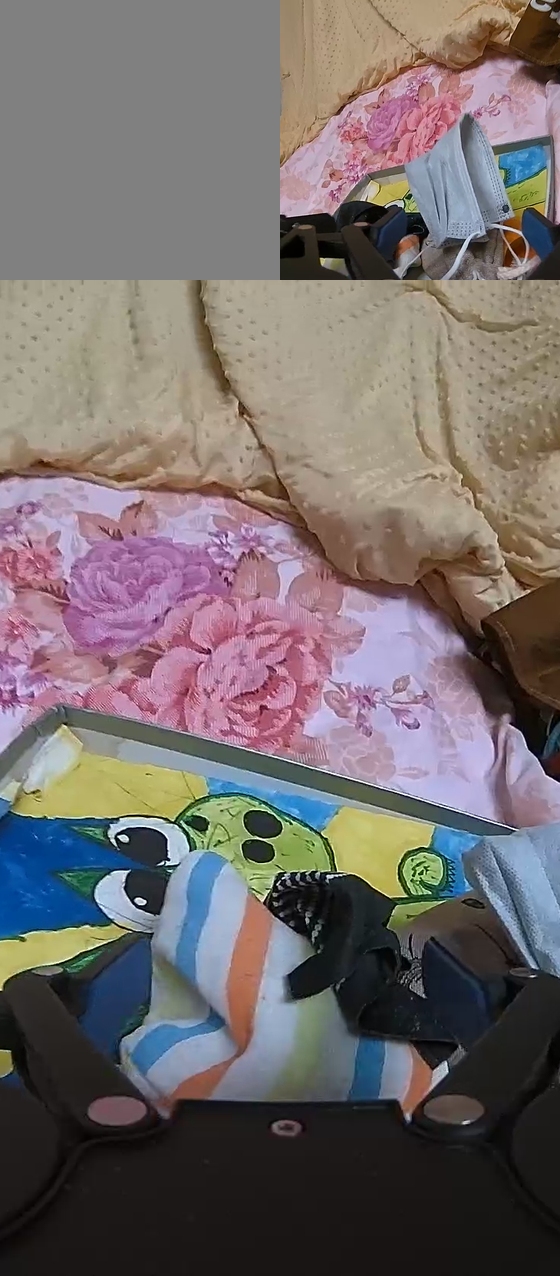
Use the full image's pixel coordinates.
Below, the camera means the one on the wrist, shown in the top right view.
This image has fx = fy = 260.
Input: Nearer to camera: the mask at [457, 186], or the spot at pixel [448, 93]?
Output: The mask at [457, 186].
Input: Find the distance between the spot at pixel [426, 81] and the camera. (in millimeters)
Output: 556 mm.
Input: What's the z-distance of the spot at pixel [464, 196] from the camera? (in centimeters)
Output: 16.3 cm.
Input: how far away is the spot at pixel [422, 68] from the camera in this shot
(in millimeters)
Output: 584 mm.
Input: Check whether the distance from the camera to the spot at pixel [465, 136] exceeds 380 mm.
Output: No.
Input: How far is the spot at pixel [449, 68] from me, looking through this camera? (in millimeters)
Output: 536 mm.
